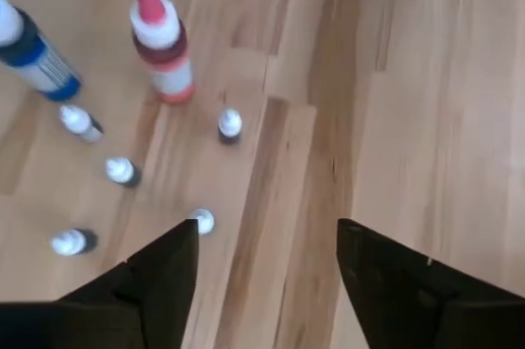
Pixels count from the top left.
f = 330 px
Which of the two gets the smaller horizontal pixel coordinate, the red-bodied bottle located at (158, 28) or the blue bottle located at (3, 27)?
The blue bottle
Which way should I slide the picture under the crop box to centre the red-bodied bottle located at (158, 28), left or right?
Right
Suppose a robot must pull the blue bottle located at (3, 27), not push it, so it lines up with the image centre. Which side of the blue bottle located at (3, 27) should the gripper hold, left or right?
Right
